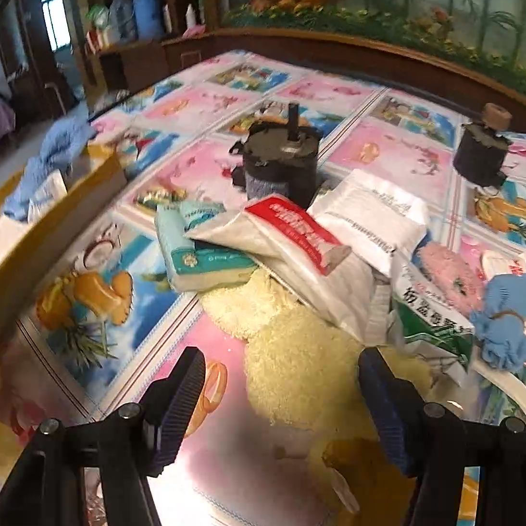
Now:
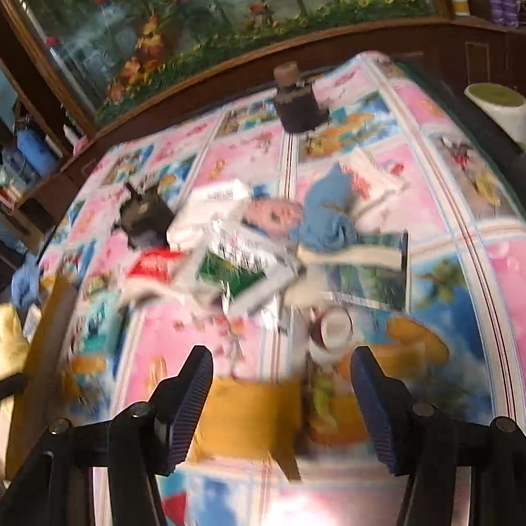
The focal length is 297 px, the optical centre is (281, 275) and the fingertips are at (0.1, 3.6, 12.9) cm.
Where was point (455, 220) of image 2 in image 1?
out of view
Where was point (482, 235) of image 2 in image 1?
out of view
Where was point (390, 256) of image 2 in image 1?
out of view
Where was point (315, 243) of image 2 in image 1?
[500, 357]
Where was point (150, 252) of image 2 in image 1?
[293, 209]
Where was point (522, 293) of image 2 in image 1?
out of view
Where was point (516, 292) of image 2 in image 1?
out of view
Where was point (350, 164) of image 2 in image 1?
[522, 264]
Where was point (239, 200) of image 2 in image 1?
[415, 225]
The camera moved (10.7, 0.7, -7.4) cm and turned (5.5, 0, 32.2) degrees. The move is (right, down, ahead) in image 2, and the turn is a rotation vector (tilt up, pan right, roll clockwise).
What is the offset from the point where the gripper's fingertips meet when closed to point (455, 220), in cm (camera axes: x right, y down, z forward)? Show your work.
Match in image 1: out of view, so can't triangulate
Depth by eye: about 19.5 cm
Right of the camera: about 13.2 cm
Down from the camera: about -4.1 cm
Offset = (right, down, depth) - fingertips = (13.2, -4.1, 19.5) - (0.1, 3.6, 12.9) = (13.1, -7.7, 6.6) cm
Would the fingertips close on that exact spot? no
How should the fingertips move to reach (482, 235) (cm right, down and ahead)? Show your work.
Match in image 1: out of view, so can't triangulate
Depth by eye: about 17.7 cm
Right of the camera: about 14.5 cm
Down from the camera: about -2.9 cm
Offset = (right, down, depth) - fingertips = (14.5, -2.9, 17.7) - (0.1, 3.6, 12.9) = (14.4, -6.5, 4.8) cm
Would the fingertips close on that exact spot? no
